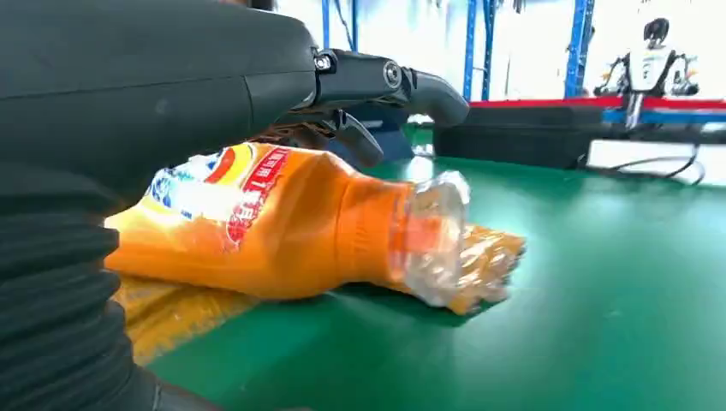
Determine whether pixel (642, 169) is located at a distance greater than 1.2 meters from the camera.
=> no
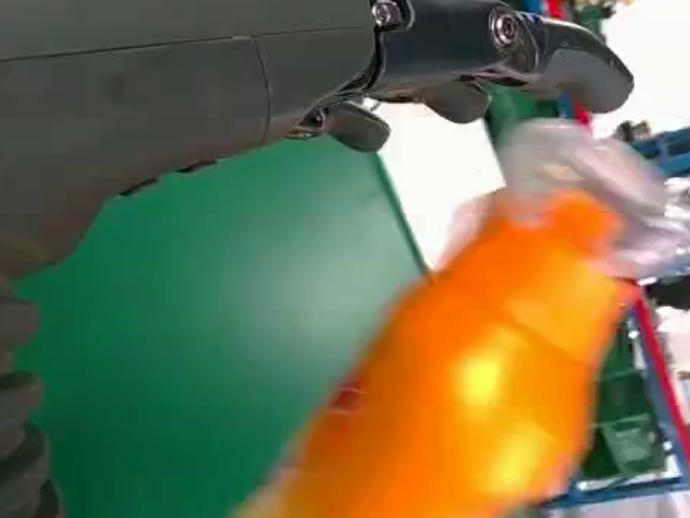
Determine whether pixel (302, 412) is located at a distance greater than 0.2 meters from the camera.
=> yes
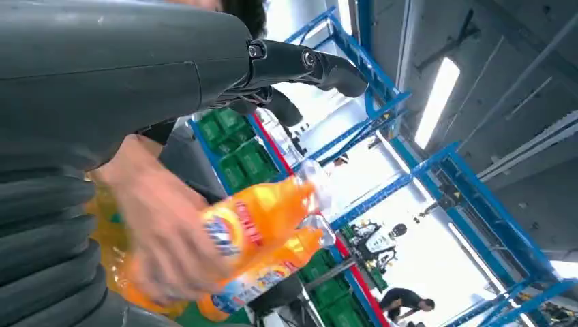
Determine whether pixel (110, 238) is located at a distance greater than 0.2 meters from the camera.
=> yes
